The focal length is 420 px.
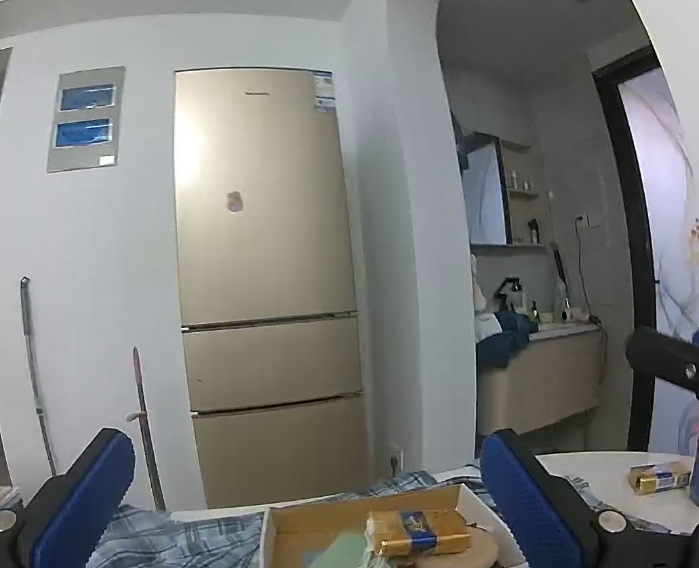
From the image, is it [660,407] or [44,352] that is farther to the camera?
[660,407]

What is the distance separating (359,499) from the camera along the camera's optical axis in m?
0.45

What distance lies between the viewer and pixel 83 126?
4.805 ft

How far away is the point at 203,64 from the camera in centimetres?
167.3

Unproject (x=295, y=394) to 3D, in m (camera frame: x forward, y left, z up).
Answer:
(1.204, 0.157, -0.327)

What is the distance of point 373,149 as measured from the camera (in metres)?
1.71

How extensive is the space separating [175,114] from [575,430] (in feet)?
8.24

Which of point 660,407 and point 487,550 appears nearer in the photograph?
point 487,550

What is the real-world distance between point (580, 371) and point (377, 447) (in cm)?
101.3

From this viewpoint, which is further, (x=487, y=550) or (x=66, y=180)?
(x=66, y=180)

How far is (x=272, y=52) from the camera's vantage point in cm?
180.1

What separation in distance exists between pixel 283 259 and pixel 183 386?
763mm

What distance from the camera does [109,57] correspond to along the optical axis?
59.65 inches

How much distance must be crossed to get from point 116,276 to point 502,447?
170.4 centimetres

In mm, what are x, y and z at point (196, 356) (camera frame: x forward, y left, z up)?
(1116, 431, -203)

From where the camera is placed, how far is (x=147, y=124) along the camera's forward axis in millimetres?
1572

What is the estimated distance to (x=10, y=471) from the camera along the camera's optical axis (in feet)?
4.04

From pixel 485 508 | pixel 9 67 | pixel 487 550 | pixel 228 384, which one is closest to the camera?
pixel 487 550

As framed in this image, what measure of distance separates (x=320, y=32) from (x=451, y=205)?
47.12 inches

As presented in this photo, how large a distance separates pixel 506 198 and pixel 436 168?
2.763 feet

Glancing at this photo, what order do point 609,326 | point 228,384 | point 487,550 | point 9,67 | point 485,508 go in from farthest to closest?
point 609,326, point 9,67, point 228,384, point 485,508, point 487,550

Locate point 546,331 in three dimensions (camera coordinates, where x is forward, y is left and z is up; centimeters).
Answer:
(161.8, -83.9, -18.6)

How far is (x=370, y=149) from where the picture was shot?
1.74 metres
